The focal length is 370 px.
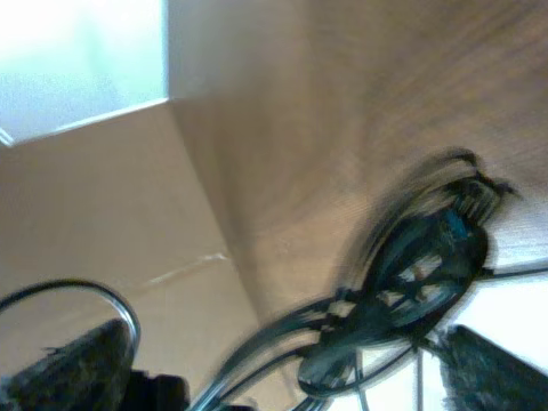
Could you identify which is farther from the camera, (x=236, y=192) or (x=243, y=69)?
(x=236, y=192)

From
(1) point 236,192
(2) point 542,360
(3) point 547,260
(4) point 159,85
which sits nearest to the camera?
(3) point 547,260

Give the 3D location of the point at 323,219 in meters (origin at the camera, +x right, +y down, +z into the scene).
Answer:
(0.049, 0.014, 0.360)

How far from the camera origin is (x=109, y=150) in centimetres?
88.9

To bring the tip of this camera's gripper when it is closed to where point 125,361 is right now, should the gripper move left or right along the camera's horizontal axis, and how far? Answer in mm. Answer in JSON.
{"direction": "left", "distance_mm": 42}

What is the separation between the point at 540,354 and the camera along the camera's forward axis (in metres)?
0.183

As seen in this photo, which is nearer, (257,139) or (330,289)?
(330,289)

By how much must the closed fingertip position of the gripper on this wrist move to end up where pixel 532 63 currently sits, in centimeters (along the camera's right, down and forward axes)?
(9.6, -9.0, 4.3)

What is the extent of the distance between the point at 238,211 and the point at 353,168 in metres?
0.419

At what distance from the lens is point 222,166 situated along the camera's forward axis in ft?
2.189

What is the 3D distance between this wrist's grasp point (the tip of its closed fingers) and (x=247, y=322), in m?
0.850

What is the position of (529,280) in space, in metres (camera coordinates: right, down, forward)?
(0.124, 0.036, 0.173)

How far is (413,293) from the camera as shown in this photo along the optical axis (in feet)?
0.446

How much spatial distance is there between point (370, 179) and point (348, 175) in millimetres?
27

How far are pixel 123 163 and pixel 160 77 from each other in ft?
0.722

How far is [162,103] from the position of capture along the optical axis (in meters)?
0.947

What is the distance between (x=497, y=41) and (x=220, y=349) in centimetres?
86.4

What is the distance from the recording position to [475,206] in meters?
0.181

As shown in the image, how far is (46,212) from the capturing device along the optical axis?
824 millimetres

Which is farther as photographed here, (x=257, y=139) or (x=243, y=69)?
(x=257, y=139)

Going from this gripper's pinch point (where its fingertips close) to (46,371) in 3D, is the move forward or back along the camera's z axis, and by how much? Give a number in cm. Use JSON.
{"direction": "back", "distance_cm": 2.8}

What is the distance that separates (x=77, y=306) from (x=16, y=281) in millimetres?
128

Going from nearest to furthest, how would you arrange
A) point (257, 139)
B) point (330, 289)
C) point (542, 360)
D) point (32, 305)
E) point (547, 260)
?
point (547, 260)
point (542, 360)
point (330, 289)
point (257, 139)
point (32, 305)

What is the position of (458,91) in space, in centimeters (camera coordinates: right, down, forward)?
(8.8, -5.4, 17.2)

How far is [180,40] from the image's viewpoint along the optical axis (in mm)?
611

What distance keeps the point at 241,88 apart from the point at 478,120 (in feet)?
1.038

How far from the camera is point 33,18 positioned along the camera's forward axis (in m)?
0.561
